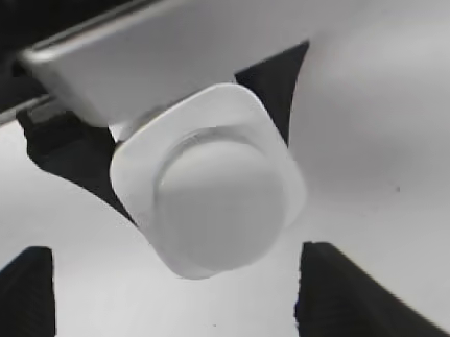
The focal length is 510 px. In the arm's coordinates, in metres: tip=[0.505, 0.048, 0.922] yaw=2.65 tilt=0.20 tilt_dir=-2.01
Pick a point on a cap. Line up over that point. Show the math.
Cap: pixel (219, 200)
Spot straight below the gripper: (179, 234)
Error right in the image ~ 0.012 m
Error up in the image ~ 0.010 m
Image right, in the arm's axes = (cos(yaw), sin(yaw)) = (cos(2.65), sin(2.65)) = (-0.882, 0.472)
Image up, in the arm's axes = (-sin(yaw), cos(yaw)) = (-0.472, -0.882)
Move = error right * image right + error up * image up = 0.012 * (-0.882, 0.472) + 0.010 * (-0.472, -0.882) = (-0.015, -0.003) m
New position = tip + move = (0.505, 0.048) + (-0.015, -0.003) = (0.490, 0.045) m
Length of the move = sqrt((-0.015)**2 + (-0.003)**2) = 0.015 m
Already lined up (within 0.02 m)? 0.015 < 0.02, so yes
